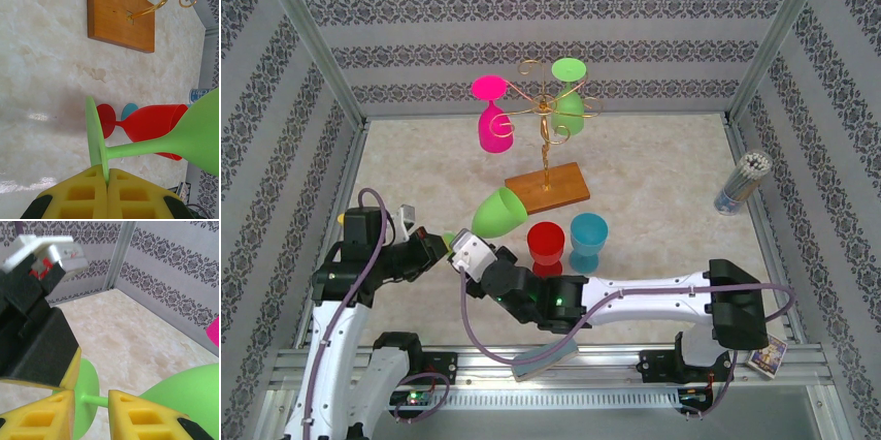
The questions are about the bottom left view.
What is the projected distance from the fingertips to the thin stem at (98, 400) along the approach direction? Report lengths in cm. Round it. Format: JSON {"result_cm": 5}
